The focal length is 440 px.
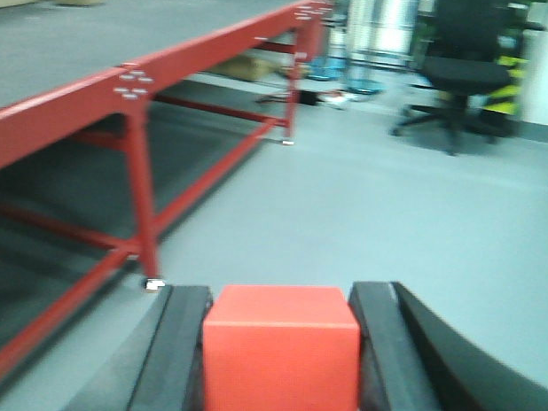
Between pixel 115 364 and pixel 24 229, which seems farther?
pixel 24 229

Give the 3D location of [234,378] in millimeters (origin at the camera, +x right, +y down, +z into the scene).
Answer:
(-8, 37, 96)

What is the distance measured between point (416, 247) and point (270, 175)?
2.797 ft

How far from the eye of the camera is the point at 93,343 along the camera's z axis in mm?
1362

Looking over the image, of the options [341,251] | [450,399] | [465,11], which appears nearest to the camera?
[450,399]

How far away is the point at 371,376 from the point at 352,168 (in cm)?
237.0

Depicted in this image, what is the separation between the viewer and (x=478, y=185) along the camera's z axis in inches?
90.23

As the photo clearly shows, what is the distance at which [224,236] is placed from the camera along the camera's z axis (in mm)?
1849

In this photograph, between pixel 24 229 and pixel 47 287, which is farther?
pixel 24 229

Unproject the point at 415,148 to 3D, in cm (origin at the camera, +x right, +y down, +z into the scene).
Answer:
(86.4, -35.1, 267.5)

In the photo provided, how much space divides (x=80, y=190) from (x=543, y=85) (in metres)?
2.732

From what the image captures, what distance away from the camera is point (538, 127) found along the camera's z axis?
281.7 cm

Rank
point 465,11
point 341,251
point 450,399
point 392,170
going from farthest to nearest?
point 465,11 → point 392,170 → point 341,251 → point 450,399

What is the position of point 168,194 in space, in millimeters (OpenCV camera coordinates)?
(-498, -54, 2089)

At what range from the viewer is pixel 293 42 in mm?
2392

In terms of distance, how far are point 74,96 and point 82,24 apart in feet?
2.465

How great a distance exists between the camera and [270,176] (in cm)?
230.9

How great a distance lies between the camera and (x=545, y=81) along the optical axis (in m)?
2.683

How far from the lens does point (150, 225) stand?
1493 millimetres

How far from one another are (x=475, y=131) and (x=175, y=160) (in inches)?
76.24

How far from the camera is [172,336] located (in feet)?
0.303

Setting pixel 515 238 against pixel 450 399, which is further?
pixel 515 238

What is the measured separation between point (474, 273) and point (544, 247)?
0.406 m
